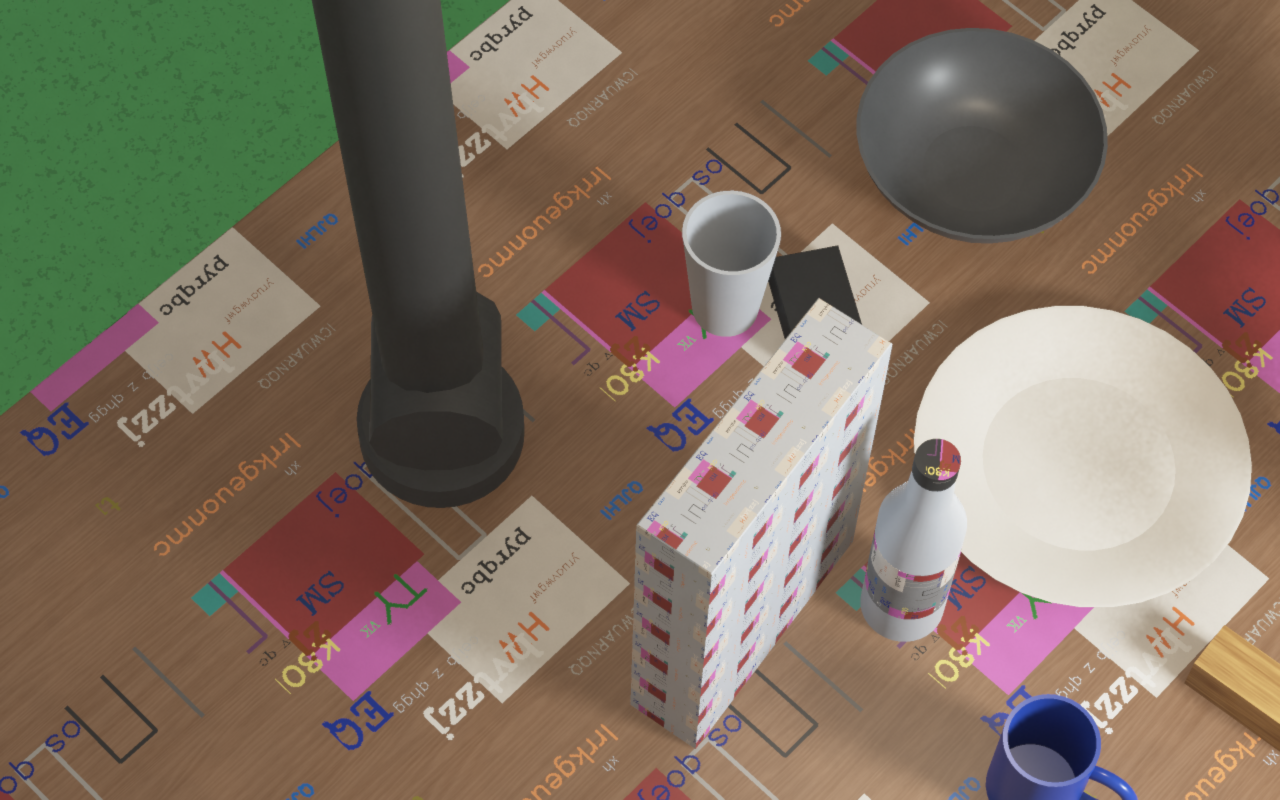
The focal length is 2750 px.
Between the cup seen at column 729, row 246 and the box seen at column 754, row 522, which is further from where the shot was taken?
The cup.
the depth at the bottle seen at column 916, row 547? Roughly is fine.
1.8 m.
What's the z-distance of the bowl seen at column 981, row 135 from the camera? Roughly is fine.
2.2 m.
